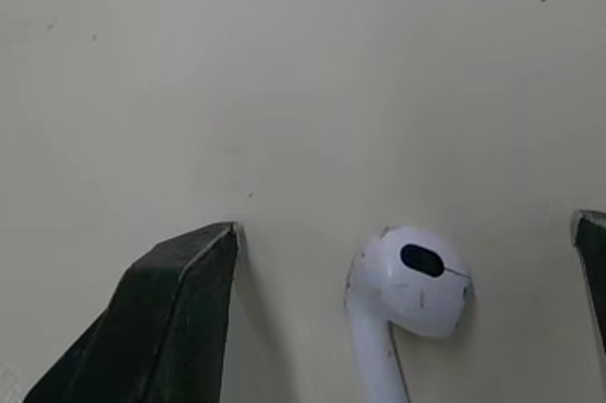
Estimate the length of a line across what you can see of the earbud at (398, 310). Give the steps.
Real size ≈ 2.5 cm
Edge pixels: (364, 387), (433, 232)
Apparent size = √((433 − 364)² + (387 − 232)²) = 170 px
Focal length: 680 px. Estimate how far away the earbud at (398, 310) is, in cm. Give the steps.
Depth = focal length × real size / apparent size = 680 × 2.5 / 170 = 10.0 cm
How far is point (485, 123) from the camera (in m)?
0.103
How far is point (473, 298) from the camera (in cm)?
10.2
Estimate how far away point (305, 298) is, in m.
0.103
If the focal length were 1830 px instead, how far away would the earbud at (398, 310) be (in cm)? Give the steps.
Depth = focal length × real size / apparent size = 1830 × 2.5 / 170 = 26.9 cm
